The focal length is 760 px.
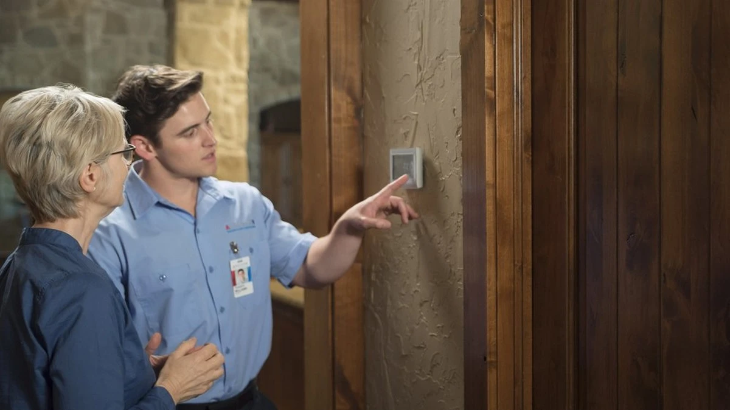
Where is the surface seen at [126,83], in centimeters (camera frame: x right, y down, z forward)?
(-67, -34, 213)

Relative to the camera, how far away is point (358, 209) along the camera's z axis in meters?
2.05

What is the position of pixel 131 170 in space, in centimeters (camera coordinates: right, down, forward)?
(-67, -10, 217)

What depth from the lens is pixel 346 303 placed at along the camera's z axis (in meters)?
2.25

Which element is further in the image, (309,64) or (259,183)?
(259,183)

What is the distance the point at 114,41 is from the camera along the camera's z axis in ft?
25.9

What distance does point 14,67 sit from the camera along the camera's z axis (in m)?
8.20

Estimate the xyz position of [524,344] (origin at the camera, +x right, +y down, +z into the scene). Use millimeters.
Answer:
(359, 315, 1716)

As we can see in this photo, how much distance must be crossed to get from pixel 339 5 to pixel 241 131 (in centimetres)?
353

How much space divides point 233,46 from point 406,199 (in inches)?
151

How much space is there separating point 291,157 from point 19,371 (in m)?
10.00

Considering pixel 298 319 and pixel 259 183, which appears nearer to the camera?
pixel 298 319

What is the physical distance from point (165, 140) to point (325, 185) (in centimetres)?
48

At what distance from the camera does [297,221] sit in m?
11.3

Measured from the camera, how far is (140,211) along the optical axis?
80.5 inches

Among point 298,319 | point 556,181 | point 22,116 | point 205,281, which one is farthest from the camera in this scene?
point 298,319

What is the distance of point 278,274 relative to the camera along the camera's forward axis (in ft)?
7.52

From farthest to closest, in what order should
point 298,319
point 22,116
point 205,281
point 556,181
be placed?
point 298,319 → point 205,281 → point 556,181 → point 22,116

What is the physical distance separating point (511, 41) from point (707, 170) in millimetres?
525

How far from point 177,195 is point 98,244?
0.25 meters

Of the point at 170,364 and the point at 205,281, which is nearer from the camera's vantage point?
the point at 170,364

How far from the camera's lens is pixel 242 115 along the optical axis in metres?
5.64

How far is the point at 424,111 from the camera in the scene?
1955mm
